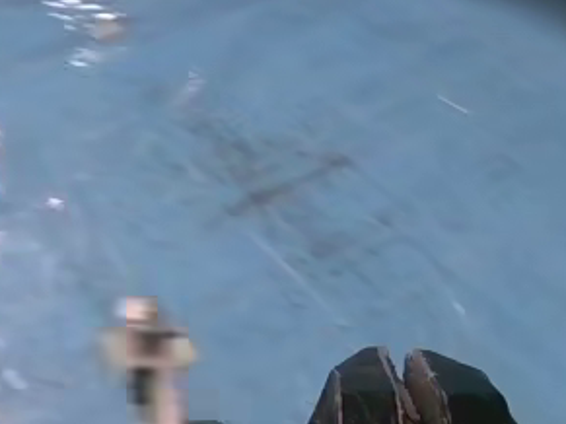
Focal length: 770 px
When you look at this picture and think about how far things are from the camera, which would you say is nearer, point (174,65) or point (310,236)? Point (310,236).
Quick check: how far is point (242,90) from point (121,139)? 6.6 centimeters.
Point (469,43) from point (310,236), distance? 17.6 centimeters.
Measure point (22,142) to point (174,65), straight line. 9.2 centimeters.
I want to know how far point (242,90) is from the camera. 38.8 centimeters.
